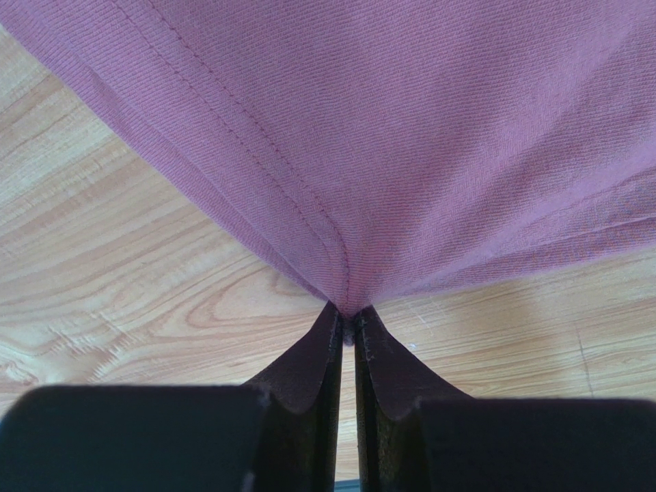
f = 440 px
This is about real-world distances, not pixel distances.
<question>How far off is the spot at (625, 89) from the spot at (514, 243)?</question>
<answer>Going straight from the spot at (514, 243) to the spot at (625, 89) covers 4.8 centimeters.</answer>
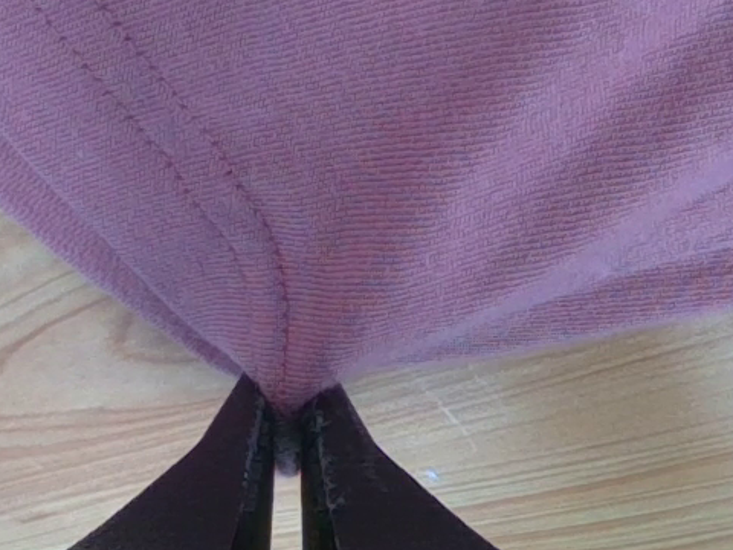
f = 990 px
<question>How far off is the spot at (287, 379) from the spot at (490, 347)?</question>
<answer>Going straight from the spot at (490, 347) to the spot at (287, 379) covers 2.9 centimeters.</answer>
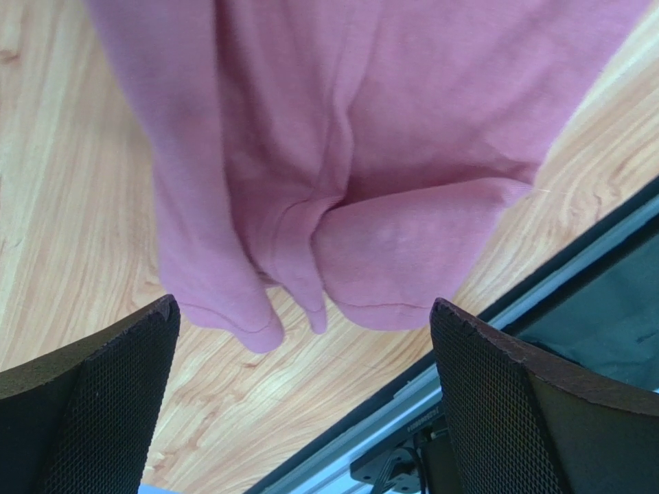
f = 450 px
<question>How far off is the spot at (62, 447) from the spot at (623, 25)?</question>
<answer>Going straight from the spot at (623, 25) to the spot at (62, 447) covers 21.2 centimeters.</answer>
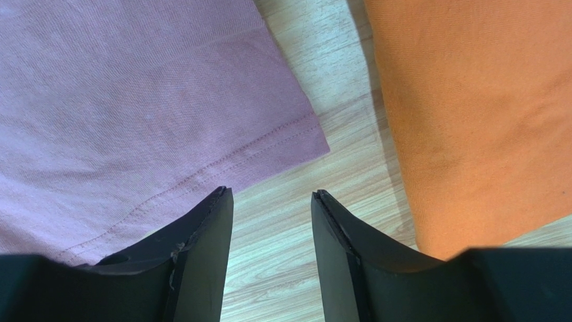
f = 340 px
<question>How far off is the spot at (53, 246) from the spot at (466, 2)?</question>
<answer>Going straight from the spot at (466, 2) to the spot at (53, 246) covers 22.0 centimeters.</answer>
